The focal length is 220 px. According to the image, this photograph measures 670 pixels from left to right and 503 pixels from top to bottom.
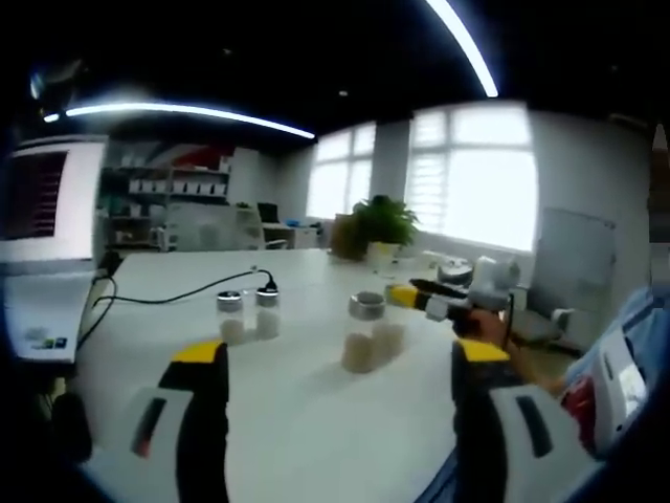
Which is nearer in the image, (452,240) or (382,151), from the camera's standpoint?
(452,240)

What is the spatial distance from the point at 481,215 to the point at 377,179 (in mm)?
1636

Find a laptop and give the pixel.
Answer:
[47,209]

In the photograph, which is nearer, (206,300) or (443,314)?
(443,314)

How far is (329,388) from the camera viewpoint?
26.5 cm

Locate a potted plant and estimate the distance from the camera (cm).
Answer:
[382, 225], 107.5 cm

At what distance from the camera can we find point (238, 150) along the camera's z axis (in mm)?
4477

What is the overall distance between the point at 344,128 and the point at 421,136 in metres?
1.645

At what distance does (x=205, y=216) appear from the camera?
4.224ft

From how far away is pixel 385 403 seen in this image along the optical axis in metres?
0.237

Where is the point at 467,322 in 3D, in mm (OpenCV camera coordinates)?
(183, 106, 265)

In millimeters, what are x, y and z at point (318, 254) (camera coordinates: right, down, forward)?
(-137, 32, 1356)

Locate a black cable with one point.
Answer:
[179, 297]

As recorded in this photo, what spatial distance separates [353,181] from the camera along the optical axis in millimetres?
3607

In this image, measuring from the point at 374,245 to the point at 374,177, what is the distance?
241.5 centimetres

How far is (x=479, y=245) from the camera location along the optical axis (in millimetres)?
2065

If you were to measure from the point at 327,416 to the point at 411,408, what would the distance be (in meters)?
0.114

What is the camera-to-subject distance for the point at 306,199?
14.974 feet

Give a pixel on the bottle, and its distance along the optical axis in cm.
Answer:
(364, 333), 29.7 cm

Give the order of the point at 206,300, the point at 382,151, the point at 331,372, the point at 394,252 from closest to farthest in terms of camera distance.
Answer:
the point at 331,372 < the point at 206,300 < the point at 394,252 < the point at 382,151

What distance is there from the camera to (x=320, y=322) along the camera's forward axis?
472mm
